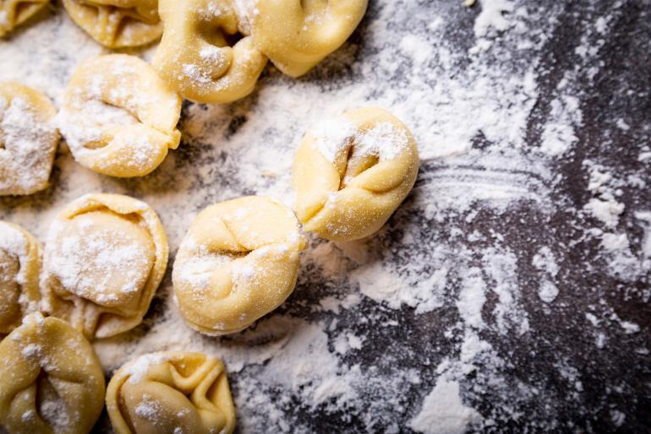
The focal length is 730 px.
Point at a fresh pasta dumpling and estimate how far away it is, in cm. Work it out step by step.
Position in the image: (104, 263)
Endpoints: (84, 333), (121, 195)
Size in pixels = sqrt((121 - 84)^2 + (333 - 195)^2) = 143 px
Actual size ≈ 3.9 cm
Depth = focal length * actual size / size in pixels = 730 * 3.9 / 143 = 19.9 cm
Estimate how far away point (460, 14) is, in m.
0.200
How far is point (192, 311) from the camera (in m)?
0.192
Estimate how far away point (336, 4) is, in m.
0.194
